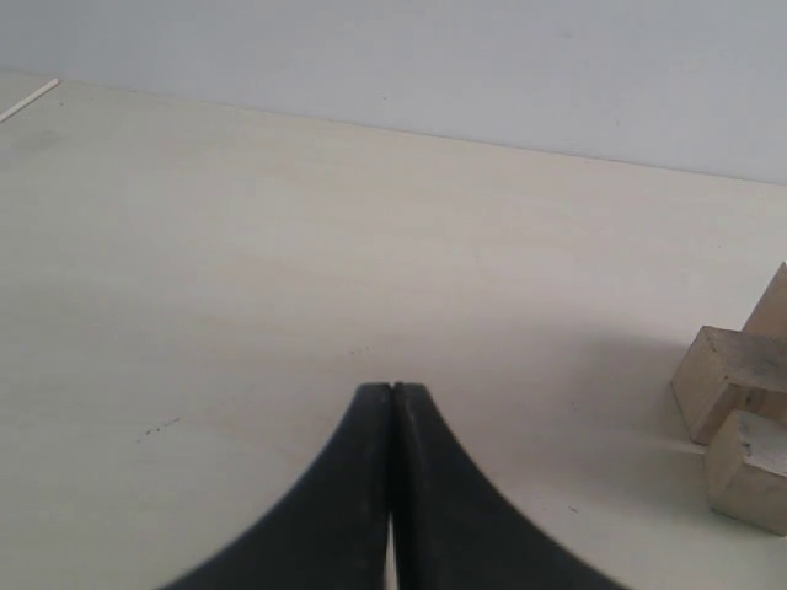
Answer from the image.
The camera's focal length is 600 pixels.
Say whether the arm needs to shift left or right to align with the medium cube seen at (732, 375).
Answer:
Right
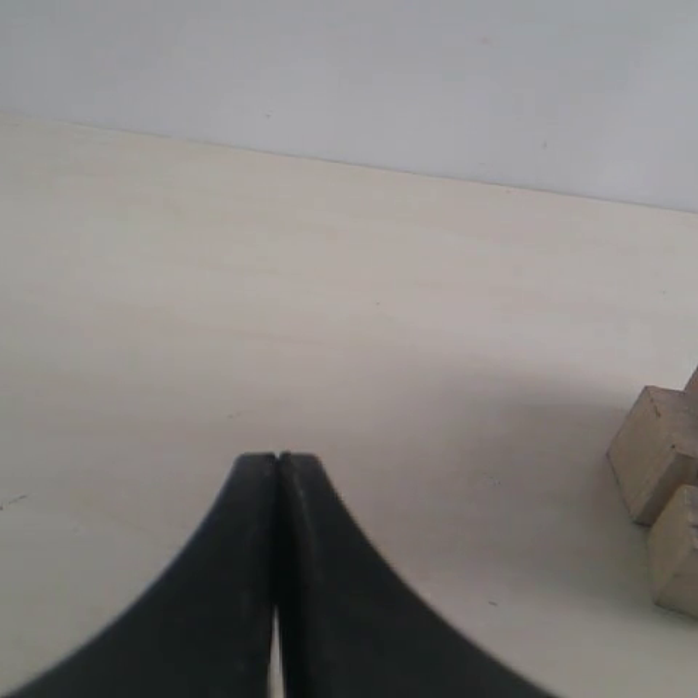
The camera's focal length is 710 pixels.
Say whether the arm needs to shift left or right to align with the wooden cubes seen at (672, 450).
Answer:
Right
